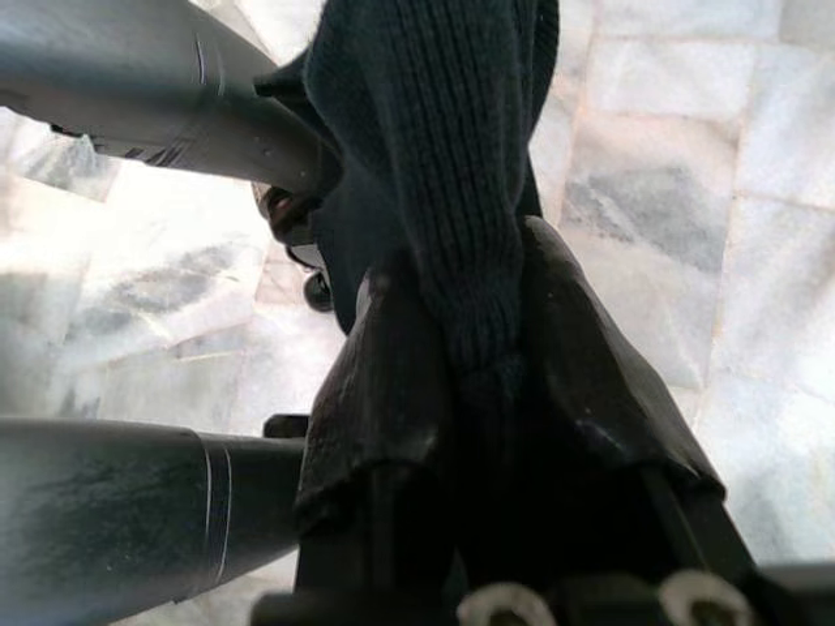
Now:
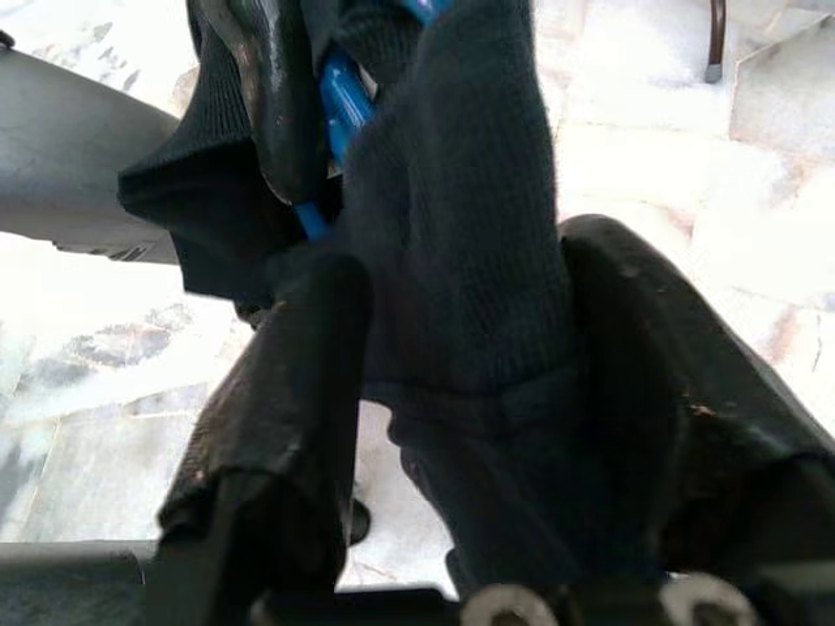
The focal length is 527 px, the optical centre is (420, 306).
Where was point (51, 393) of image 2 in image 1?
[98, 340]
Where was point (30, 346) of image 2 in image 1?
[75, 296]
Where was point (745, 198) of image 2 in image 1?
[797, 106]
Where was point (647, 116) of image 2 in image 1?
[688, 25]
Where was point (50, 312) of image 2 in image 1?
[90, 263]
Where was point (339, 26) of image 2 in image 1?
moved
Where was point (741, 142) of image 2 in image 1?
[793, 44]
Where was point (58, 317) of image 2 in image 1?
[97, 268]
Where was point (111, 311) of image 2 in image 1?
[148, 259]
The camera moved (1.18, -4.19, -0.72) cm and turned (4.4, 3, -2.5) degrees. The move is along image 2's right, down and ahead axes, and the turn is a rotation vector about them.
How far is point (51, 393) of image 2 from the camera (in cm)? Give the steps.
Same point in image 1: (98, 340)
Lens distortion: small
With the camera's turn undone = (98, 340) rotated by (-4.4, -3, 2.5) degrees = (54, 367)
Parallax in y = 367 - 393 = -26 px
Pixels from centre = 367 - 306 = 61 px
Depth = (focal length · move down - pixels from centre · move ahead) / parallax = (527 · (-4.19) - 61 · (-0.72)) / (-26) = (-2208.13 - (-43.92)) / (-26) = -2164.21 / (-26) = 83.2 cm
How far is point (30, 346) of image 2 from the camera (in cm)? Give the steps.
Same point in image 1: (75, 296)
Lens distortion: small
With the camera's turn undone = (75, 296) rotated by (-4.4, -3, 2.5) degrees = (34, 321)
Parallax in y = 321 - 346 = -25 px
Pixels from centre = 321 - 306 = 15 px
Depth = (focal length · move down - pixels from centre · move ahead) / parallax = (527 · (-4.19) - 15 · (-0.72)) / (-25) = (-2208.13 - (-10.8)) / (-25) = -2197.33 / (-25) = 87.9 cm
